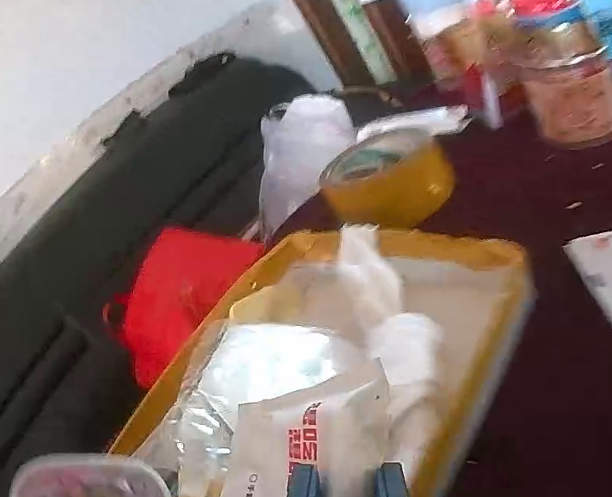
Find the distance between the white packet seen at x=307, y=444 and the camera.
That's 12.7 centimeters.
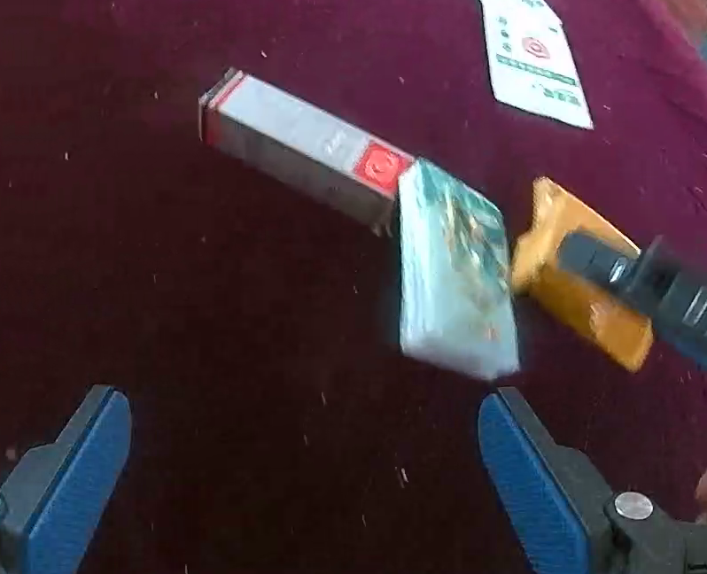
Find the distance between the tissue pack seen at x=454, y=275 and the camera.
That's 19.9 centimeters.
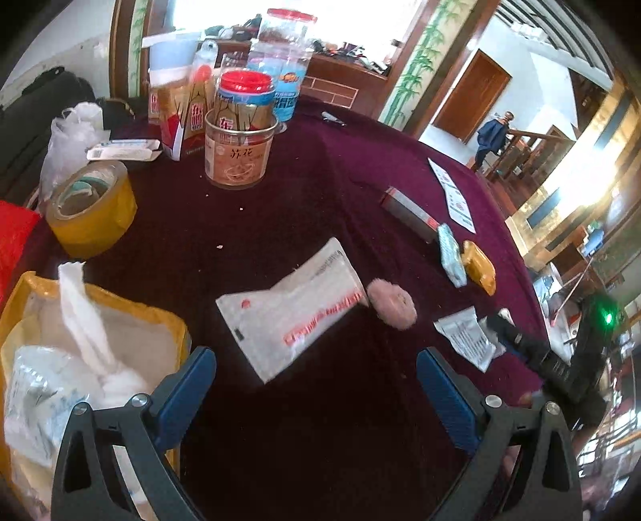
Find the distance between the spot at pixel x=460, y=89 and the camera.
That's 277.3 centimeters.
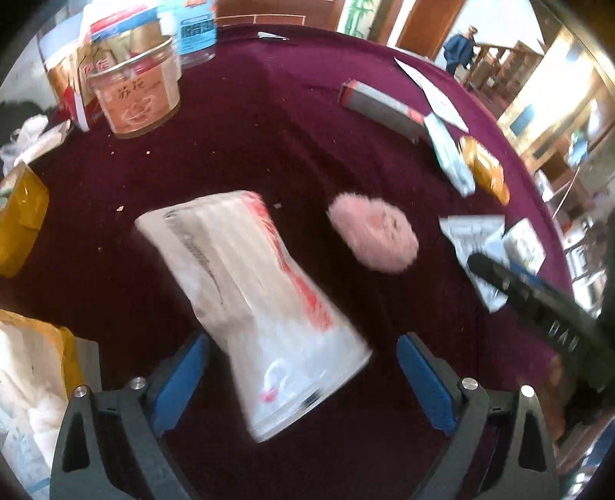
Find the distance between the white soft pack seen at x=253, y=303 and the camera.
That's 9.4 centimeters.
